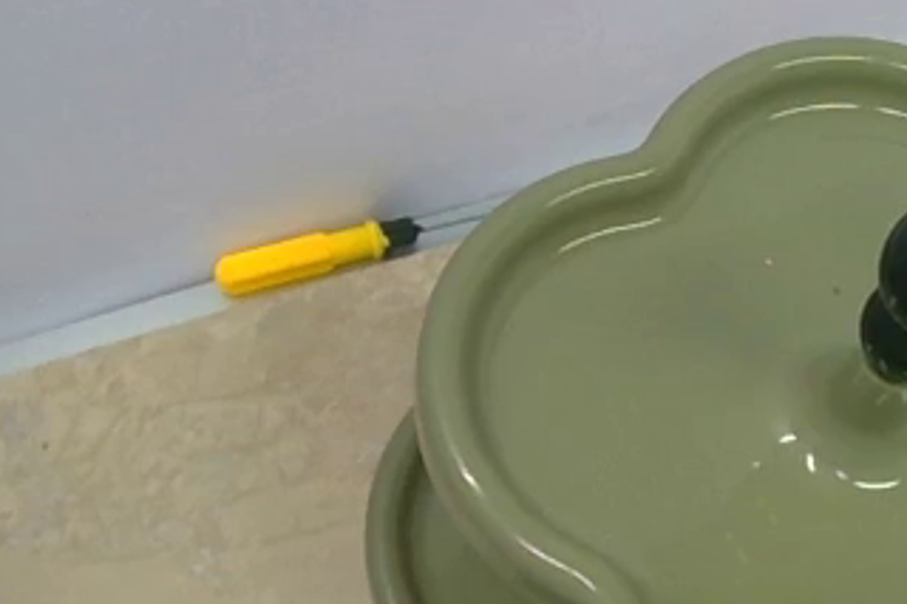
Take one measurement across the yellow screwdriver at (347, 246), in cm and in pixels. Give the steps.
Real span ≈ 10.3 cm
Edges: (215, 281), (421, 227)
Span in the image = sqrt((421 - 215)^2 + (281 - 227)^2) = 213 px
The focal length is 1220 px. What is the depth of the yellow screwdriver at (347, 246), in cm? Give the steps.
Distance from the camera = focal length * real span / span in the image = 1220 * 10.3 / 213 = 59.0 cm
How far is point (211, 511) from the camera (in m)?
0.534
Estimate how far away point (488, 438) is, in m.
0.277
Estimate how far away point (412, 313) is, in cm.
57.6
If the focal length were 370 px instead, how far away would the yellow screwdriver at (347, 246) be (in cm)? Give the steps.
Distance from the camera = focal length * real span / span in the image = 370 * 10.3 / 213 = 17.9 cm
